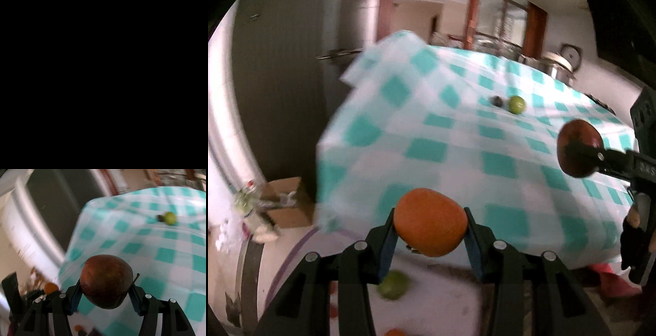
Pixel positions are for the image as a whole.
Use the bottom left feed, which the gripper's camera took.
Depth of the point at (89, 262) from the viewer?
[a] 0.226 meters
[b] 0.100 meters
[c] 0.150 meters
[b]
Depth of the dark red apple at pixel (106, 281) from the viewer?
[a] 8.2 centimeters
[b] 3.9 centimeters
[a]
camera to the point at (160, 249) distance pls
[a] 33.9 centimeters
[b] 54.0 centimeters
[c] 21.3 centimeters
[c]
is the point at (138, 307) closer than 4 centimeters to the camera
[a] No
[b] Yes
[a]
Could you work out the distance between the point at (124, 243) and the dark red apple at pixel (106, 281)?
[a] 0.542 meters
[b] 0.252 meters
[b]
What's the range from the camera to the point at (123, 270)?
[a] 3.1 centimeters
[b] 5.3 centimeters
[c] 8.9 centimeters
[c]
